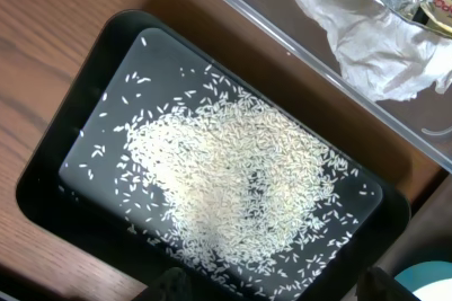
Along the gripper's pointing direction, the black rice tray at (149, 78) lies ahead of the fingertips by 0.22 metres.
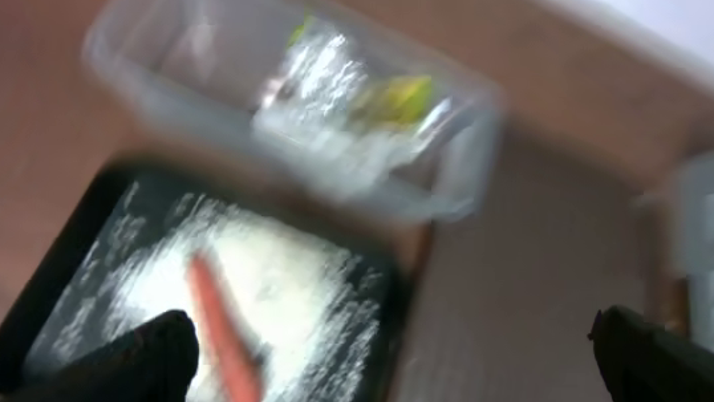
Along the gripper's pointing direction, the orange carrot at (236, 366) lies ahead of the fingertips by 0.16 metres.
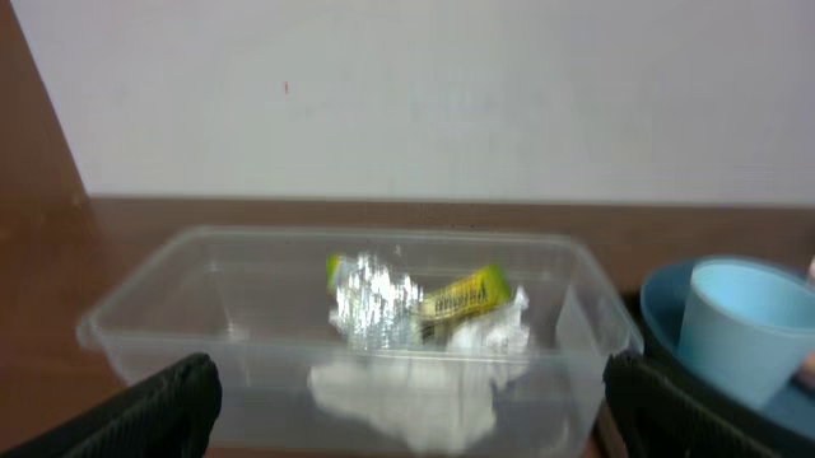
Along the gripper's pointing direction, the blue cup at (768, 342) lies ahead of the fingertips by 0.12 metres.
